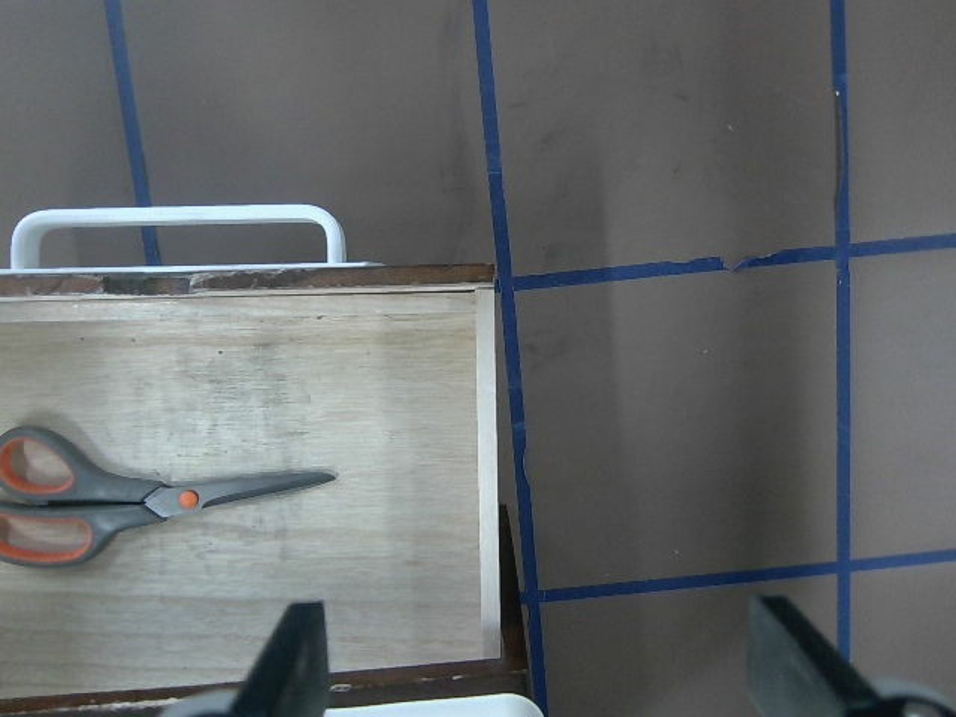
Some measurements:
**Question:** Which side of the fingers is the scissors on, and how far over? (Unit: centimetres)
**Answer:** 22.9 centimetres to the left

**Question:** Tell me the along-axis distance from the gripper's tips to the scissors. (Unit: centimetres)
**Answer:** 21.2 centimetres

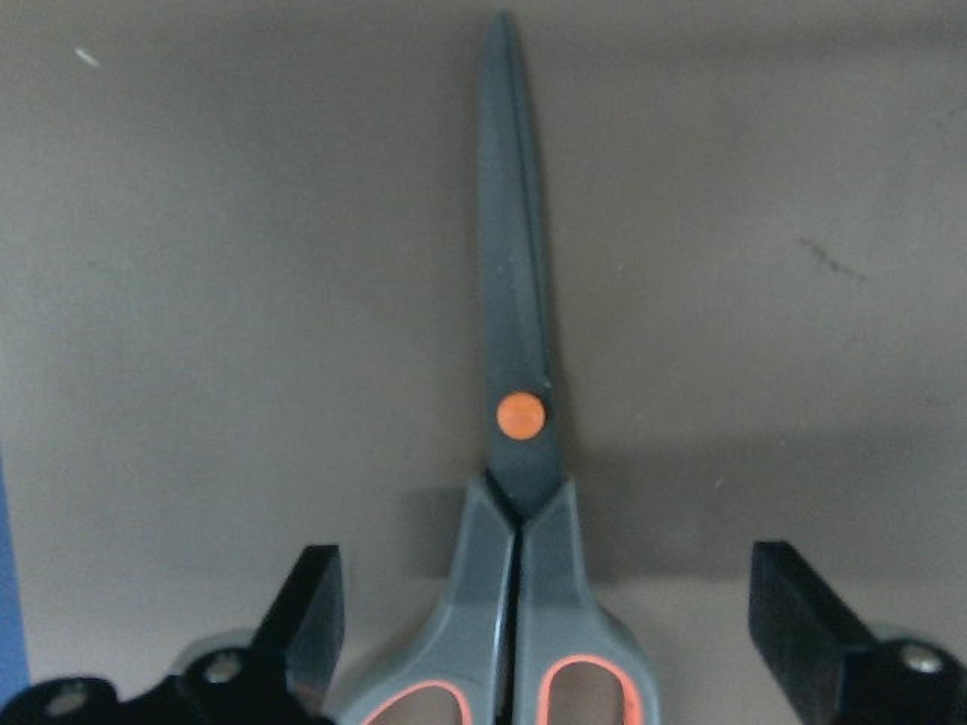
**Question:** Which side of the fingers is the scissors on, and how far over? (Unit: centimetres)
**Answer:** 0.5 centimetres to the left

